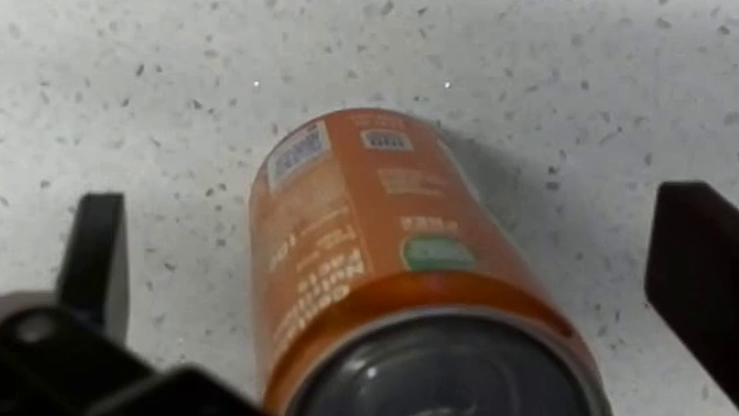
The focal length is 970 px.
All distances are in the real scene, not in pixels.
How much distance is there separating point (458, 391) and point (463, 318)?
0.012 m

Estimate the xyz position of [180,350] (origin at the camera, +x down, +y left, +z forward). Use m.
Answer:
(0.039, 0.051, 0.264)

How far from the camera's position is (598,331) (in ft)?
0.916

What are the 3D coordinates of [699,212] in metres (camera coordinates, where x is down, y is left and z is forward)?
(0.000, -0.048, 0.157)

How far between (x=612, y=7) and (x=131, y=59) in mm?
118

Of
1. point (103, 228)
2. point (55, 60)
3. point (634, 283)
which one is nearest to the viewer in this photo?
point (103, 228)

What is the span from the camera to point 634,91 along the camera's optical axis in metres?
0.255

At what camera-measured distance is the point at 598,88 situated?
0.830ft

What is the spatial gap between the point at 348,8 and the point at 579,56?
58 millimetres

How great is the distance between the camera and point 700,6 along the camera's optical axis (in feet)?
0.816

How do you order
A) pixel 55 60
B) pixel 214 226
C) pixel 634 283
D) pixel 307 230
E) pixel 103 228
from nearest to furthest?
1. pixel 103 228
2. pixel 307 230
3. pixel 55 60
4. pixel 214 226
5. pixel 634 283

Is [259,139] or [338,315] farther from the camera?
[259,139]

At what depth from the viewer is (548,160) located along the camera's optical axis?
0.259 meters

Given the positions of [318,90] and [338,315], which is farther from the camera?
[318,90]

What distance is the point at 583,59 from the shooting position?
0.820 feet

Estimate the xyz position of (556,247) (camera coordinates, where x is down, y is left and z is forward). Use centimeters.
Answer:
(1.0, -4.8, 26.8)

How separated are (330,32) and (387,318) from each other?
0.104m

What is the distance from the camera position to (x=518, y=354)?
15.8 centimetres

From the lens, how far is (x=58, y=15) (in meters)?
0.226

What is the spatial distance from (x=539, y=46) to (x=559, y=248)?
0.055 metres

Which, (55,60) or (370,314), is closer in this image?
(370,314)

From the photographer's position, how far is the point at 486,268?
0.539 ft

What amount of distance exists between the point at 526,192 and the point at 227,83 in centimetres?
8.2
